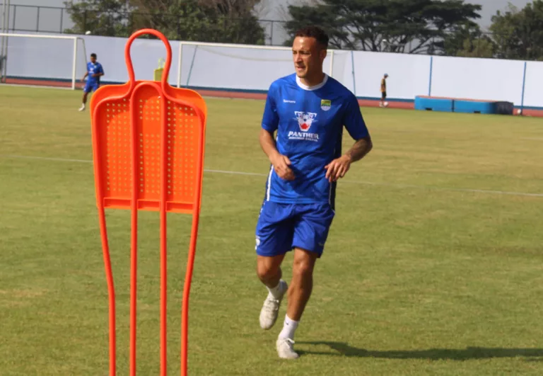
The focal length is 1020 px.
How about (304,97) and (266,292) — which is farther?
(266,292)

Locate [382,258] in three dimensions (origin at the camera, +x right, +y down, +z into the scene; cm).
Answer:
(106, 67, 973)

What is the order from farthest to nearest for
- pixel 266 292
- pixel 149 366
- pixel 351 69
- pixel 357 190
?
pixel 351 69
pixel 357 190
pixel 266 292
pixel 149 366

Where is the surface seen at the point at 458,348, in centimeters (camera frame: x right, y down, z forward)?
(121, 104, 663)

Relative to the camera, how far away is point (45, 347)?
20.7 ft

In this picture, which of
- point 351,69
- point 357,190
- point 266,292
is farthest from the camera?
point 351,69

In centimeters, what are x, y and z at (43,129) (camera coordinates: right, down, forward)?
(-539, -139, 2412)

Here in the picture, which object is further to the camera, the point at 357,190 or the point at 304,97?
the point at 357,190

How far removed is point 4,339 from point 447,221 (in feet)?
22.9

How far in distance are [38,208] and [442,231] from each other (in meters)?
4.75

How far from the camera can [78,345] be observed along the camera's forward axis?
636cm

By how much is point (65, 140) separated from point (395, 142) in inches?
335

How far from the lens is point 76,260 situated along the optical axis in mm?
9055

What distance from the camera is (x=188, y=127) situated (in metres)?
4.28

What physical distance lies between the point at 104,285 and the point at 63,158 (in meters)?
10.2

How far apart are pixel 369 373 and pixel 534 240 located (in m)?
5.70

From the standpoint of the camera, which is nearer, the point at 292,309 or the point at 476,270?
the point at 292,309

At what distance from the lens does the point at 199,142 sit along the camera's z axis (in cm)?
422

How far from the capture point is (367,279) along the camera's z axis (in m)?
8.75

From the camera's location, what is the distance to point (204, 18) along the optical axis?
7225 cm

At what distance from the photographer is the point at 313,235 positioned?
6.25m

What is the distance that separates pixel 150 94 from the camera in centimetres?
428

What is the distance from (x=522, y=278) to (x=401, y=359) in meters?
3.05
